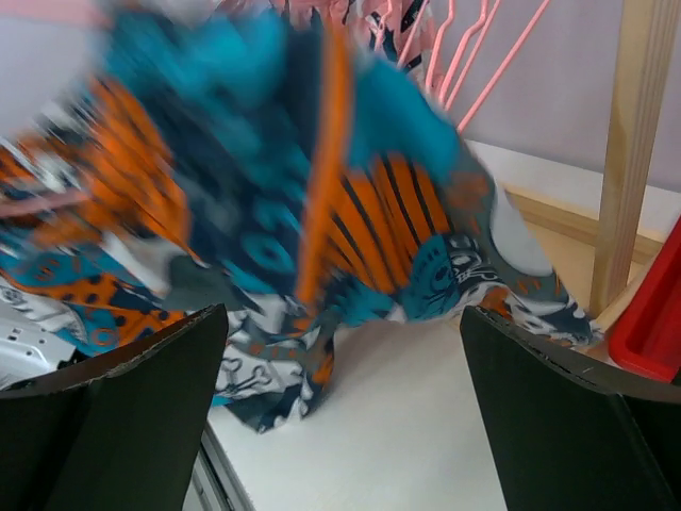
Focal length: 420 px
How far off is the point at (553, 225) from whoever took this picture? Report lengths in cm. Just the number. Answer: 57.6
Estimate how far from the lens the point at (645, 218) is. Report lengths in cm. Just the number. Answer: 53.9
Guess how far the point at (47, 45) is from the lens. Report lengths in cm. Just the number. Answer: 62.2
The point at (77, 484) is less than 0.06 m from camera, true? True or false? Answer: False.
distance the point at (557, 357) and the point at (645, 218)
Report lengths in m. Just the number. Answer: 0.572
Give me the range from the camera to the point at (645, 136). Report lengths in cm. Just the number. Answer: 33.8
